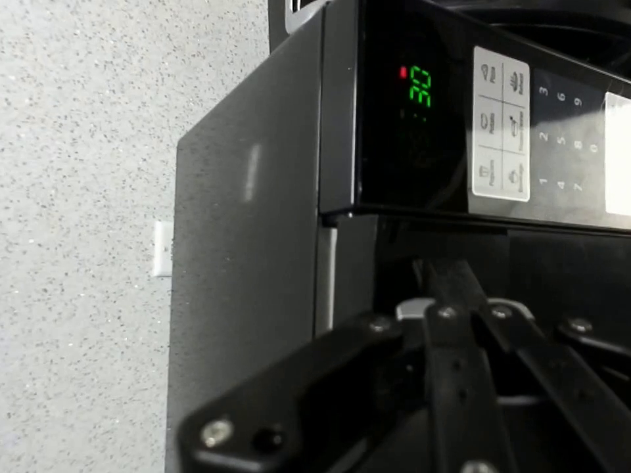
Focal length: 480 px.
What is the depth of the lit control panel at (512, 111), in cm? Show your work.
Real size ≈ 8.7 cm
Opposite edges: (502, 219), (520, 38)
Apparent size = √((520 - 502)² + (219 - 38)²) = 182 px
Distance from the camera = focal length · real size / apparent size = 480 · 8.7 / 182 = 22.9 cm
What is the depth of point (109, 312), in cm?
61.3
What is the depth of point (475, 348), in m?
0.103
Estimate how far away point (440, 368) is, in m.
0.096
